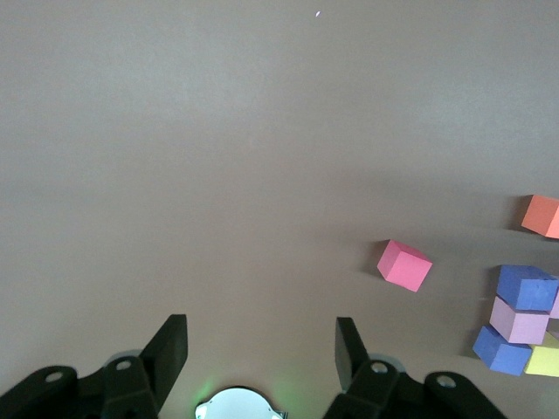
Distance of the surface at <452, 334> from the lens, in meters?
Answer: 0.675 m
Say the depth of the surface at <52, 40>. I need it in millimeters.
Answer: 550 mm
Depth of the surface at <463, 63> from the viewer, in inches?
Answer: 21.4 in
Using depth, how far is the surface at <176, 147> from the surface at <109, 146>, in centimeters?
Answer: 12.0 cm
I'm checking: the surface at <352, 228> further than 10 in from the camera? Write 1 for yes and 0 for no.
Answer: 1
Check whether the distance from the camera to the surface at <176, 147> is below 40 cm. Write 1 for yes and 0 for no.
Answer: 0
